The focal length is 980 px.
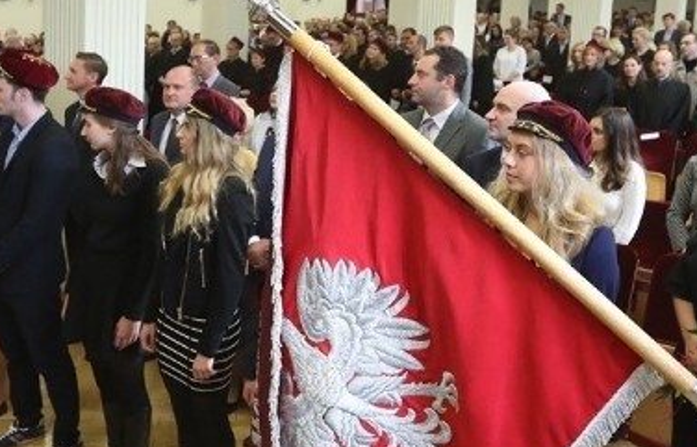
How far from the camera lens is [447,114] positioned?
4462 mm

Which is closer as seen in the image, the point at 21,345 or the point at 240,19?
the point at 21,345

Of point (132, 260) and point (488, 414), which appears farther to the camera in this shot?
point (132, 260)

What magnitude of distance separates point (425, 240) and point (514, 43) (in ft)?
37.2

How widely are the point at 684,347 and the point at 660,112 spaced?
6.22 m

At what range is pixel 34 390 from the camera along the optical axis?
4417 mm

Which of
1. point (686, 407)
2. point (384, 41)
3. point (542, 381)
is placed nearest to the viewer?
point (542, 381)

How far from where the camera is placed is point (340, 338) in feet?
6.39

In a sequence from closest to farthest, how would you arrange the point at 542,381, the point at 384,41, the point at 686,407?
the point at 542,381 < the point at 686,407 < the point at 384,41

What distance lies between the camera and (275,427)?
2058 millimetres

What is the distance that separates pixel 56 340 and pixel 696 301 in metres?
2.60

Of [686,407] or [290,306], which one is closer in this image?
[290,306]

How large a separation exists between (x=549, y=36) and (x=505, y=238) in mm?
12480

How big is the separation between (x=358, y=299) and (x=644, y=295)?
2874mm

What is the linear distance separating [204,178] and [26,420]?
1854 millimetres

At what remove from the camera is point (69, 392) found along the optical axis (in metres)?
4.18

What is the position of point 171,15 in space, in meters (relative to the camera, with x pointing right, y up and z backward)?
(-3.71, 4.34, -21.12)

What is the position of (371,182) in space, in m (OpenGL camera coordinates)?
(0.05, 0.08, -1.95)

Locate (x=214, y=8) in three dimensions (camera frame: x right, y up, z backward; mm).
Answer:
(-1599, 2556, -11988)

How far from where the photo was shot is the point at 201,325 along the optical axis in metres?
3.33

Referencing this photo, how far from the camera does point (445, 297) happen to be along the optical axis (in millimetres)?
1846

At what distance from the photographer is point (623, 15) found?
17540 millimetres

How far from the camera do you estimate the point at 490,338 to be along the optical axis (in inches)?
71.5
